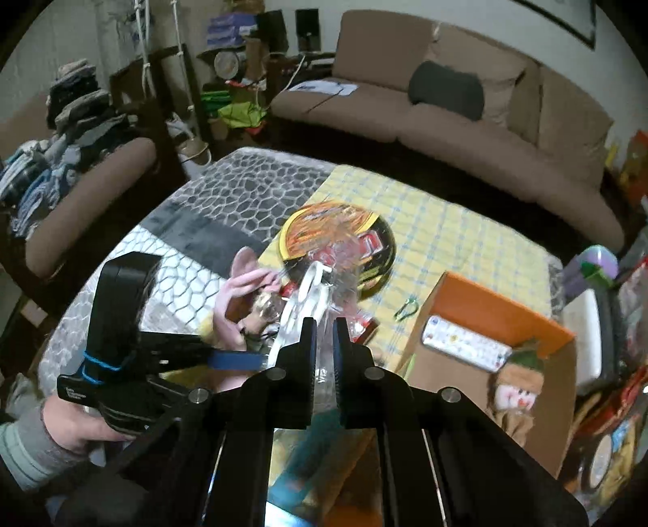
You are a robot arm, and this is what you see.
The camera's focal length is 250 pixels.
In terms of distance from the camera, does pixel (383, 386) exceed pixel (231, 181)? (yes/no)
no

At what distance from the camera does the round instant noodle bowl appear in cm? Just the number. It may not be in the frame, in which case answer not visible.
36.8

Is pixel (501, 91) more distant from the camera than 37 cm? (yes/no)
yes

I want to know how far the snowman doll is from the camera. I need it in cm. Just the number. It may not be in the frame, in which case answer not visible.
21.2

